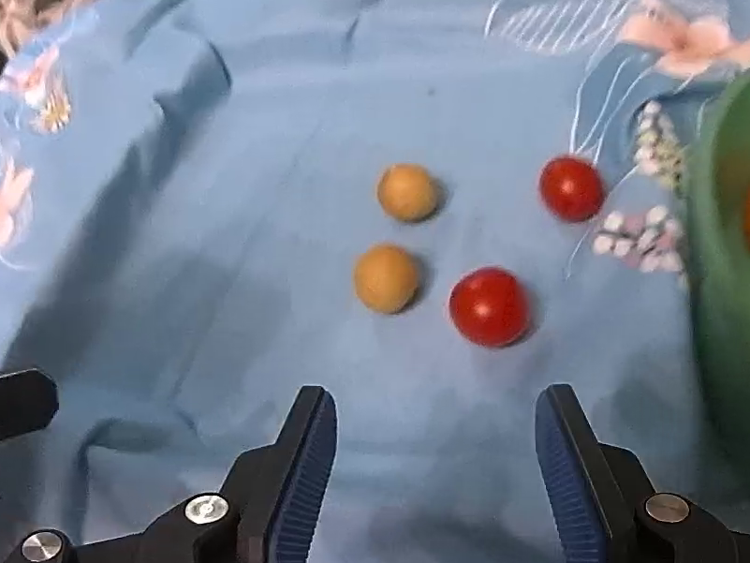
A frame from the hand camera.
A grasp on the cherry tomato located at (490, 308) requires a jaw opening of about 2.7 cm.
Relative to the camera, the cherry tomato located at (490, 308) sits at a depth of 20.1 cm.
